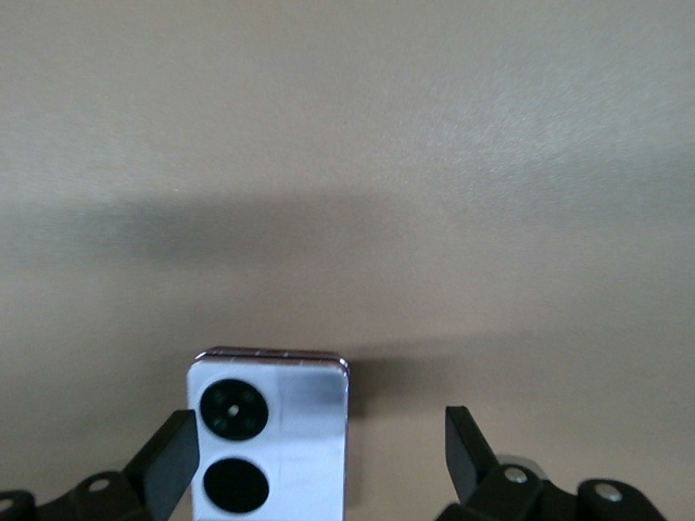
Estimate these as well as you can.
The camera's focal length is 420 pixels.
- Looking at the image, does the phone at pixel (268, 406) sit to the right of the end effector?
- No.
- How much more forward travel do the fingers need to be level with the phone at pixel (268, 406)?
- Approximately 27 mm.
